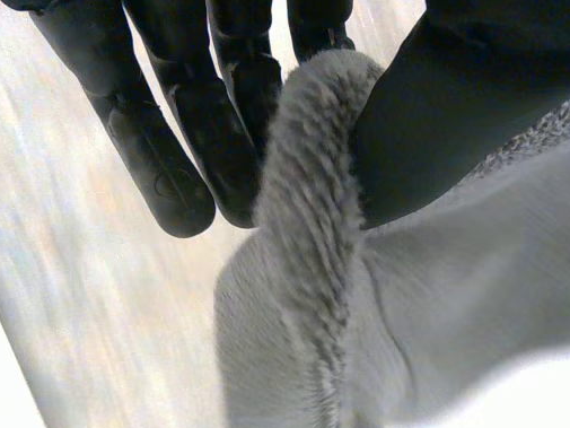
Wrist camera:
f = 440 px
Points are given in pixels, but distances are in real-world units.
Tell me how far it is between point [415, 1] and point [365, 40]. The distance of point [415, 1] from point [365, 40] is about 88mm.
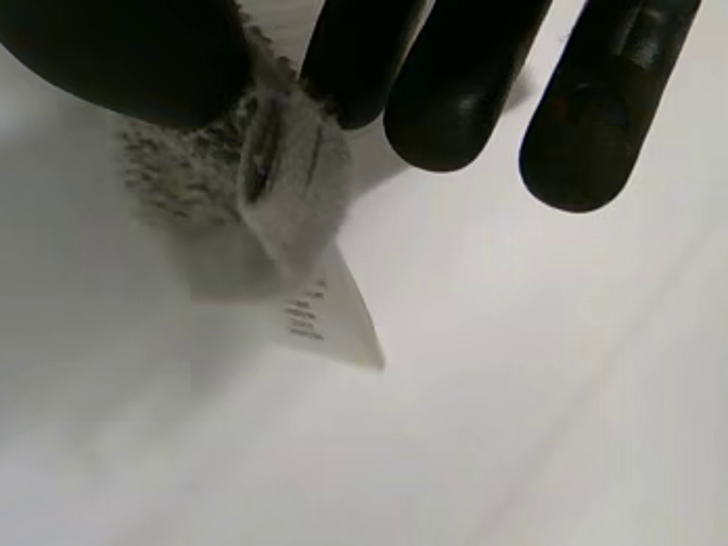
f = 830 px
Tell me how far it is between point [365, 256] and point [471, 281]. The distance of point [365, 256] from point [471, 281] is about 60mm.
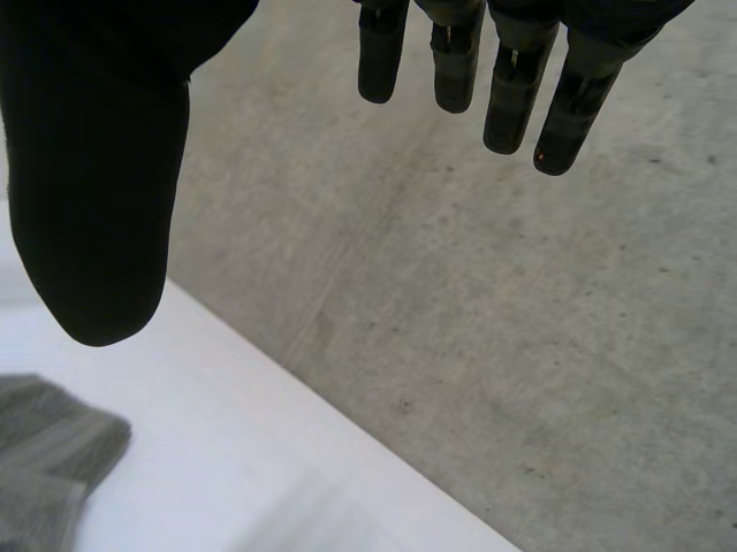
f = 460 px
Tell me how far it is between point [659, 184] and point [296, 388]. The distance of point [659, 184] from point [296, 388] is about 611mm.
